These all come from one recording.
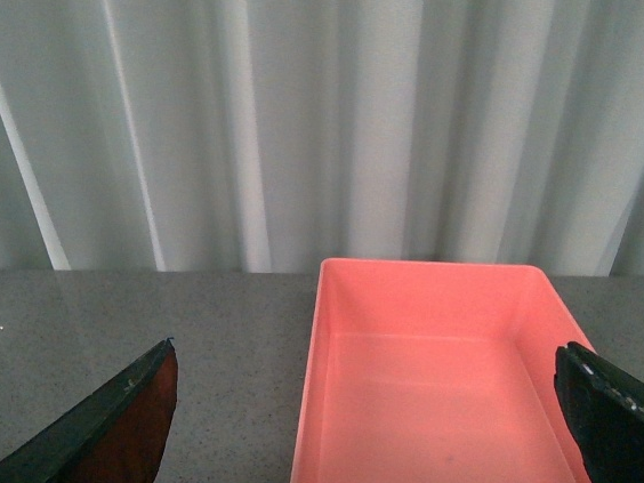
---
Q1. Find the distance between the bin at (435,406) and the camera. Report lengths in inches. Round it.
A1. 18

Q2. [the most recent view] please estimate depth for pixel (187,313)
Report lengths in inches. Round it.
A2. 23

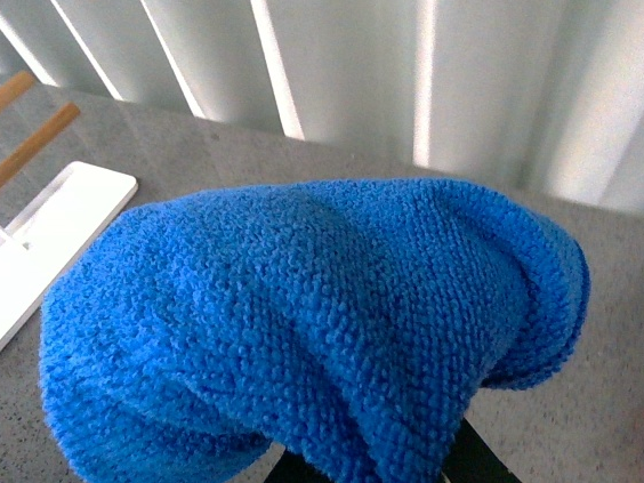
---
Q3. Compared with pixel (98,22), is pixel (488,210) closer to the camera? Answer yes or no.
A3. Yes

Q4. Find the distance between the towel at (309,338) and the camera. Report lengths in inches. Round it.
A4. 3

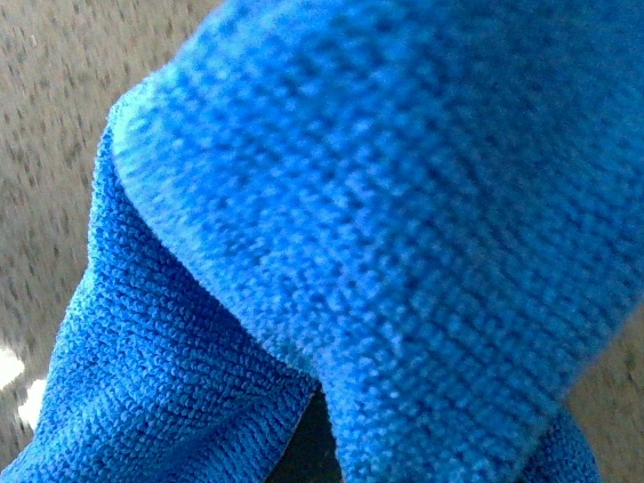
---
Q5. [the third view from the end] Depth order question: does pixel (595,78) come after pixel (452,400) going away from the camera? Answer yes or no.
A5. Yes

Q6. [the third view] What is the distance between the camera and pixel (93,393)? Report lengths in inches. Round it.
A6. 3

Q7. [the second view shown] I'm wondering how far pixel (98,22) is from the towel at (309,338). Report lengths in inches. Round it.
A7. 24

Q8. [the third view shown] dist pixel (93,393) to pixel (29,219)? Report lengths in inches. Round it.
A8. 3

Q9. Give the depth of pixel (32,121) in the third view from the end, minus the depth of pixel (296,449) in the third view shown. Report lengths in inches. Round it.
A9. 21

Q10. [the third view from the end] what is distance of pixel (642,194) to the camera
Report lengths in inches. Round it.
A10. 24

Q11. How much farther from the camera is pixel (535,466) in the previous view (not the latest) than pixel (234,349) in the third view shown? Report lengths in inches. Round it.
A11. 9

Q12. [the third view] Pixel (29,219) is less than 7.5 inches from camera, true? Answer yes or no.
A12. Yes

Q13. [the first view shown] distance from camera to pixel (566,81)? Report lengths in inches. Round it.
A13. 22

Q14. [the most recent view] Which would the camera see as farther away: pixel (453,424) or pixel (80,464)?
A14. pixel (80,464)

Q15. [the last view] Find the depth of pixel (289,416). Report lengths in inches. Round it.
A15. 3

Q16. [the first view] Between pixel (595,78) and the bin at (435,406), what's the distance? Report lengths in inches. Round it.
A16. 17

